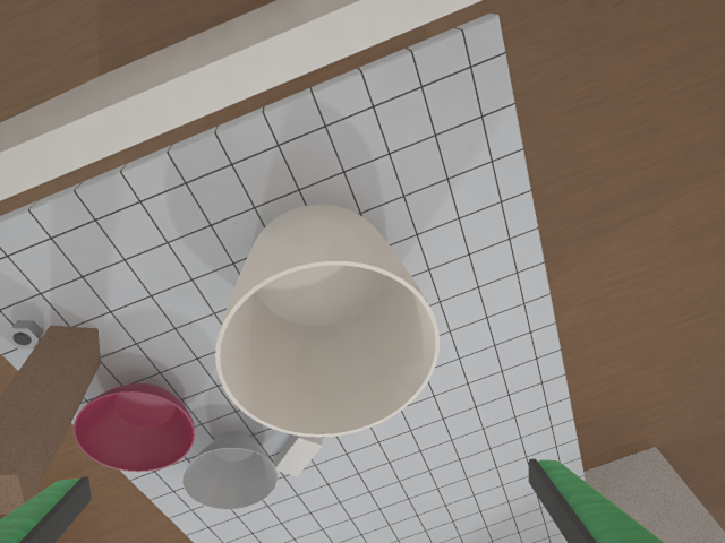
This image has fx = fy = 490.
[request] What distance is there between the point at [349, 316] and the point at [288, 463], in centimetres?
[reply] About 28.8 cm.
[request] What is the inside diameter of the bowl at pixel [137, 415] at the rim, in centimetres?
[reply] About 15.0 cm.
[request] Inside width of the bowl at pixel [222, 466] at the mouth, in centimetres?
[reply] About 13.5 cm.
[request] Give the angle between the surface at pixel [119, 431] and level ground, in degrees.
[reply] About 49°.
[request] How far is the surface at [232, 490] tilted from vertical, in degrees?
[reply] About 31°.
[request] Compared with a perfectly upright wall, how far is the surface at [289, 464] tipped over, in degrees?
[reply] About 90°.
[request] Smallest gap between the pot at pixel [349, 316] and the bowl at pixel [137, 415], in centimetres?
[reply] About 15.7 cm.
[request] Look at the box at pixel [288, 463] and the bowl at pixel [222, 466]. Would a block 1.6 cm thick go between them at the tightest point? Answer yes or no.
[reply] Yes.
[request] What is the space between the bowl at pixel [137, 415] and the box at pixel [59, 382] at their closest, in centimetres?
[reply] About 1.6 cm.
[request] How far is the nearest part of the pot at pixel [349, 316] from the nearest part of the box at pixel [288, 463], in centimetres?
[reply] About 19.5 cm.
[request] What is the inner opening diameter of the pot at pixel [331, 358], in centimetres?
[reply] About 21.3 cm.
